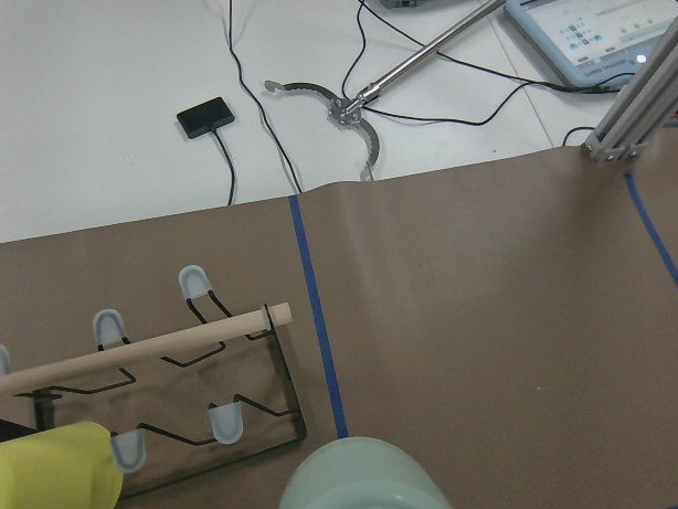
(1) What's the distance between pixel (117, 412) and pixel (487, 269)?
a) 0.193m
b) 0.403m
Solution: b) 0.403m
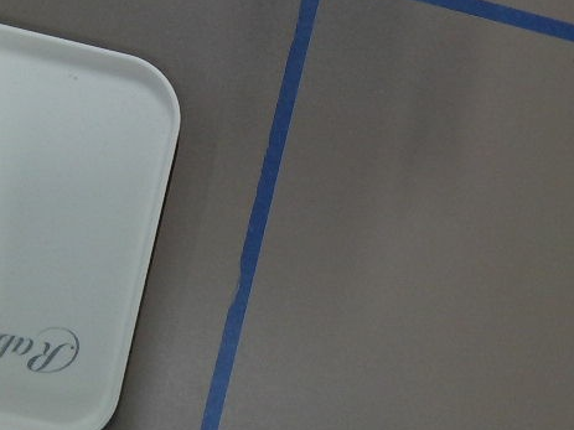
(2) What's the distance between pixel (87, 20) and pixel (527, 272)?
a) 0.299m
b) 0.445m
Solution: a) 0.299m
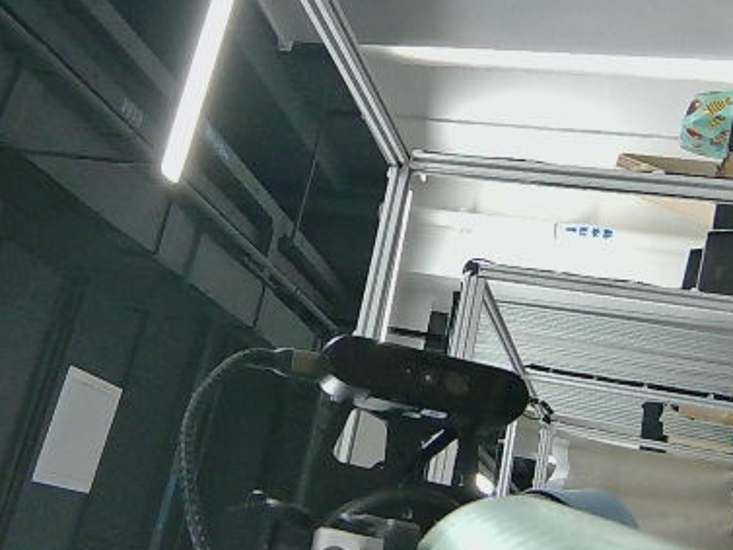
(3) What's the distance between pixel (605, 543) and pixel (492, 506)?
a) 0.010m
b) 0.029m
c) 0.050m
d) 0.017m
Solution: c) 0.050m
